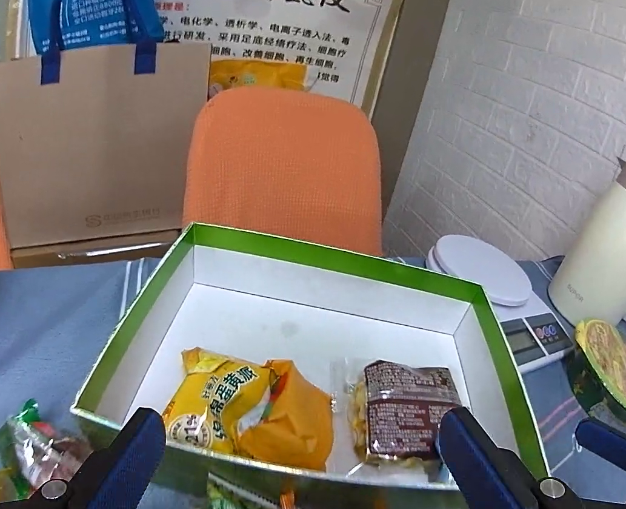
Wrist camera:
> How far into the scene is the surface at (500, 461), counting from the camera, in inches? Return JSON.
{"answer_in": 2.9}
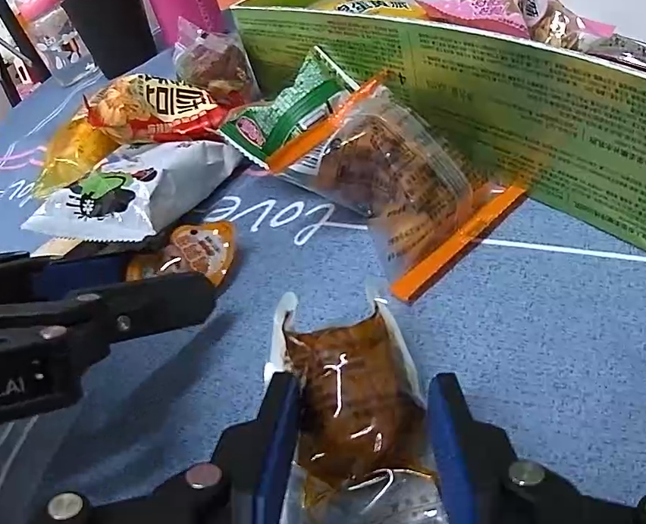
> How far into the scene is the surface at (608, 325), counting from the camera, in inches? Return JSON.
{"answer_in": 5.2}
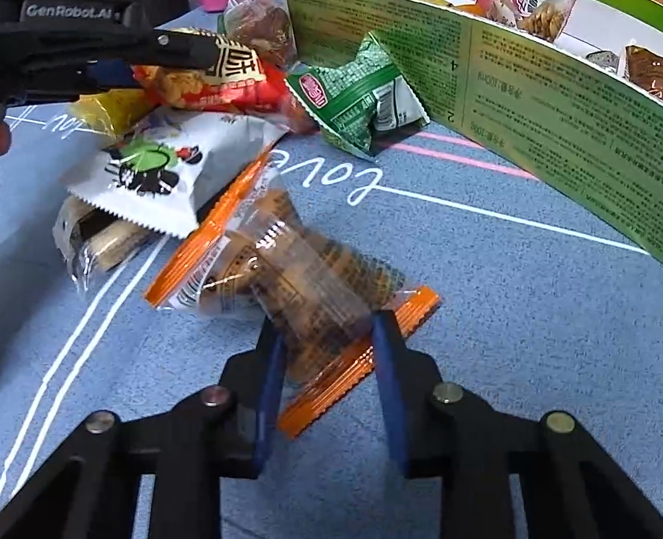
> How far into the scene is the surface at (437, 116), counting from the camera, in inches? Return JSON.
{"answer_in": 7.4}
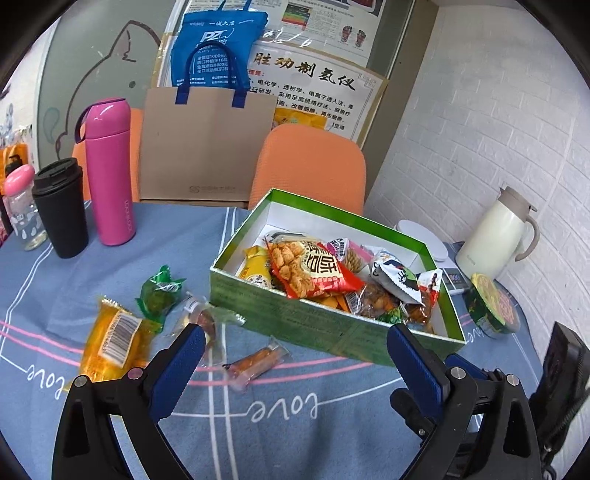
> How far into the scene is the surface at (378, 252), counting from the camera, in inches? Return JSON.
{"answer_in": 10.8}
